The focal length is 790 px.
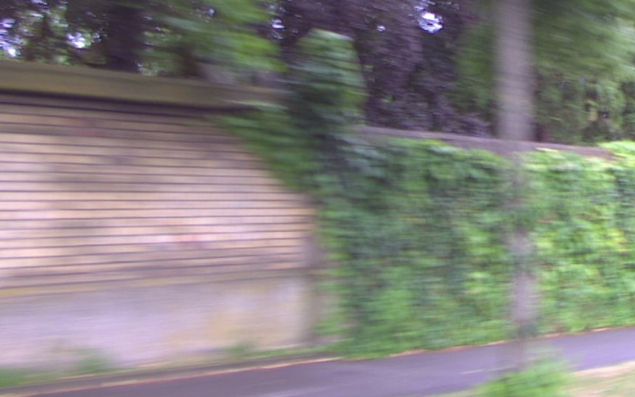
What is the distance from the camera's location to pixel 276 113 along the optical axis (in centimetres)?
813

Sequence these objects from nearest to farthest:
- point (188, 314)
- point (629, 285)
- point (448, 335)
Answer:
point (188, 314) < point (448, 335) < point (629, 285)

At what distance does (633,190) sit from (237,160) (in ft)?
22.3

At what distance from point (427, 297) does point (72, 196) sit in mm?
4070

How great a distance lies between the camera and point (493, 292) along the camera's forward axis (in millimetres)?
9621

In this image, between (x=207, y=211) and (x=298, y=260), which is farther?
(x=298, y=260)

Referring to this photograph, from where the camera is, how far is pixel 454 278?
9475 mm

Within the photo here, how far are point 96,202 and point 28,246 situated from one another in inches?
27.2

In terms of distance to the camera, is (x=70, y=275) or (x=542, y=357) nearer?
(x=70, y=275)

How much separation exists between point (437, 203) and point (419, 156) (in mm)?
748

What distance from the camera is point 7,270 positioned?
6.80 meters

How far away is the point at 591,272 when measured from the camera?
1115 cm

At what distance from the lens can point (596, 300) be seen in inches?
431

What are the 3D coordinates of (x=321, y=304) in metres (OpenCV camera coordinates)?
(0.05, 1.09, 8.38)

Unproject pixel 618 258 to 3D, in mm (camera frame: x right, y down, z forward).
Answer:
(4533, 864, 11465)

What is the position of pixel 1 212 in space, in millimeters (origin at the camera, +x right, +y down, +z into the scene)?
(-2619, 120, 6801)

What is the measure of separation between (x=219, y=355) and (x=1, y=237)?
2.28 meters

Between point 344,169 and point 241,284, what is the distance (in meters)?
1.64

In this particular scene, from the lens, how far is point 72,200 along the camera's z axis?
7110 millimetres

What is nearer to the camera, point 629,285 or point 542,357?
point 542,357

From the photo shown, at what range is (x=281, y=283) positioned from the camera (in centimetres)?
828

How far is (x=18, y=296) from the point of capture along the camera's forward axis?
6797 mm

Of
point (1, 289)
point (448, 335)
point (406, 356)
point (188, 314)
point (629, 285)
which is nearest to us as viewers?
point (1, 289)
